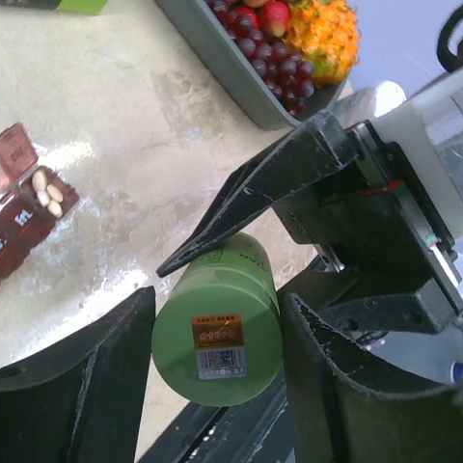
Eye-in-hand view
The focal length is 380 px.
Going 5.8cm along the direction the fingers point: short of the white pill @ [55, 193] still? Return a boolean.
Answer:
true
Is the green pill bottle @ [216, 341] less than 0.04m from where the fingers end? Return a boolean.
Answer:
true
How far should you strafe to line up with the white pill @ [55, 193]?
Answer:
It's 13.3cm to the left.
